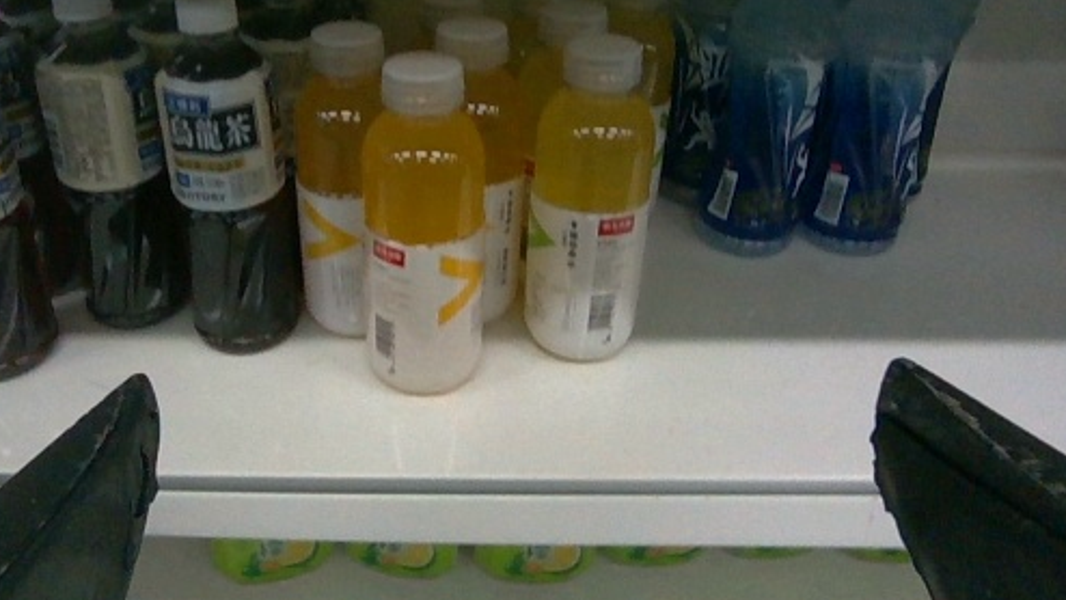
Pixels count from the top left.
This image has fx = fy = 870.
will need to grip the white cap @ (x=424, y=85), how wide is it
1.5 in
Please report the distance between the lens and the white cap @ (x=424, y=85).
15.8 in
